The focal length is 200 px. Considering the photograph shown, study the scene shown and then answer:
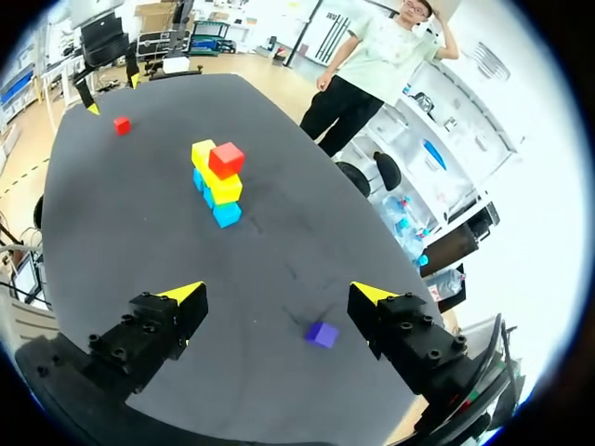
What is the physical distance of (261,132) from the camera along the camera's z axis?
45.4cm

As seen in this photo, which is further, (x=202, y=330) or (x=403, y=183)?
(x=403, y=183)

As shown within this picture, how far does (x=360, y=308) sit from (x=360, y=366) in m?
0.270

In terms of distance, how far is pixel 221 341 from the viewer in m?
0.205

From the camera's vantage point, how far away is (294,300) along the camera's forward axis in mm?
273

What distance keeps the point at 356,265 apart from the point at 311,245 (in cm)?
10.2

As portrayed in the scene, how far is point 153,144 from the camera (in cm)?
31.4

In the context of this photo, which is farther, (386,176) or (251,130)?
(386,176)

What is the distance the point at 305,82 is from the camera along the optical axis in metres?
3.020

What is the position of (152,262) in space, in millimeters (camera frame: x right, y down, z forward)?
(-181, 63, 219)

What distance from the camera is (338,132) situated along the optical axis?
1138 mm

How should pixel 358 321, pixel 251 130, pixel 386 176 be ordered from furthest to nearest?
pixel 386 176
pixel 251 130
pixel 358 321

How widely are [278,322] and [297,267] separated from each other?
9.4 cm

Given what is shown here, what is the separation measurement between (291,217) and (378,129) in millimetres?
1342

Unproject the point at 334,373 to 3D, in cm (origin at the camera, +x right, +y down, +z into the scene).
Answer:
(7.7, 24.6, 22.6)

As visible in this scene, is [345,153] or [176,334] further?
[345,153]

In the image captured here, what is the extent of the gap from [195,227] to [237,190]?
0.098m

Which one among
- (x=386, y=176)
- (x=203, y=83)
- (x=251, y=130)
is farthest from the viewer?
(x=386, y=176)

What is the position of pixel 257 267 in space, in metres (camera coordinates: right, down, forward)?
(-0.040, 0.074, 0.280)

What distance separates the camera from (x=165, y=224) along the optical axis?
0.253m

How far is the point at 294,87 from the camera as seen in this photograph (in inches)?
103.53

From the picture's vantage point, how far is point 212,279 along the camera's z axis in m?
0.245

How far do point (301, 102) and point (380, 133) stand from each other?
154.0 centimetres
